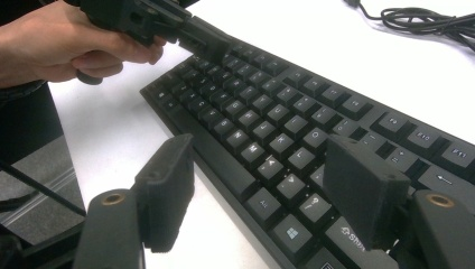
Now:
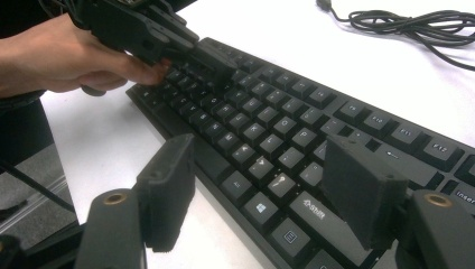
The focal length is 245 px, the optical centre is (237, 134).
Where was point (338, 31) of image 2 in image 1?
[367, 30]
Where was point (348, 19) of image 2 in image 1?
[380, 17]
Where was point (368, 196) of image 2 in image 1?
on the gripper
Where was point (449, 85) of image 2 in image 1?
out of view
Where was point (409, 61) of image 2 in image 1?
[452, 66]
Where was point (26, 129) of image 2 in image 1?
[37, 120]
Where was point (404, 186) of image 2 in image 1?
on the gripper
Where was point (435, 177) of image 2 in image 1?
out of view
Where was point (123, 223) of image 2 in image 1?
on the gripper
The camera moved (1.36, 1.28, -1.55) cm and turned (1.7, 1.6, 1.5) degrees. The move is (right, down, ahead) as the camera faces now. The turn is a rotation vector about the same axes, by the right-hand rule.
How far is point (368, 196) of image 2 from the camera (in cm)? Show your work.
In image 1: it moves with the camera, so can't triangulate
Estimated depth ≈ 7.2 cm
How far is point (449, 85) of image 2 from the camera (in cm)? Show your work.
In image 1: out of view, so can't triangulate
Estimated depth ≈ 19.8 cm
